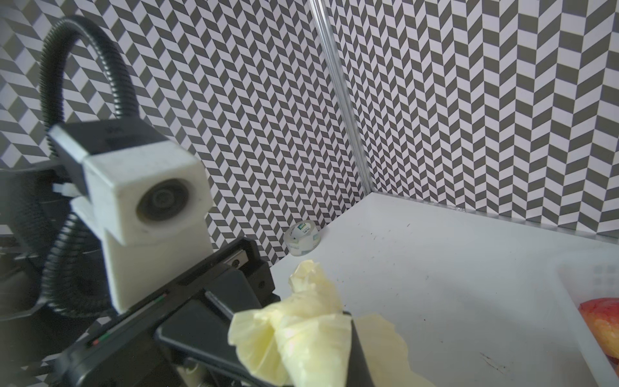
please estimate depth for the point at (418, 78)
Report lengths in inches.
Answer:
Roughly 19.8 in.
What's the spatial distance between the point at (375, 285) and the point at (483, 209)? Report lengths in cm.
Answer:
Roughly 32.8 cm in a straight line.
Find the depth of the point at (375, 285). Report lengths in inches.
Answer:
Somewhere near 17.5 in.
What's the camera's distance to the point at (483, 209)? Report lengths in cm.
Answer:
The camera is 53.1 cm from the point at (483, 209).
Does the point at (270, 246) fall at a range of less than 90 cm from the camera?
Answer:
Yep
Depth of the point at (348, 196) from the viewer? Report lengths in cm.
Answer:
About 83.8 cm.
